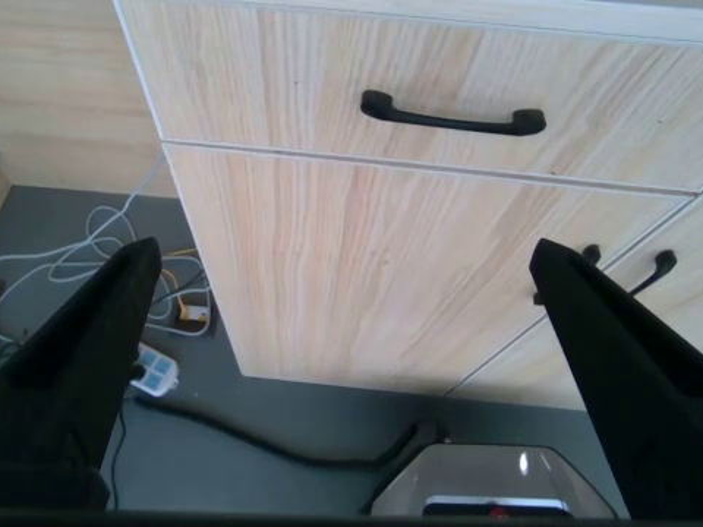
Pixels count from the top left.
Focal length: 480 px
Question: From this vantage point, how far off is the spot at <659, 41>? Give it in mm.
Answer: 302 mm

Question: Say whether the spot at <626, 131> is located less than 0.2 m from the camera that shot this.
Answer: nope

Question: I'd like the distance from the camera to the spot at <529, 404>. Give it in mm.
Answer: 1036 mm

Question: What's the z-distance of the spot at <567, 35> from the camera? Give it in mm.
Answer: 299 mm

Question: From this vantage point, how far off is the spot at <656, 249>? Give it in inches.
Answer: 19.6 in

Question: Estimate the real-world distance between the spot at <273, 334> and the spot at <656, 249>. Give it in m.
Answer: 0.506 m

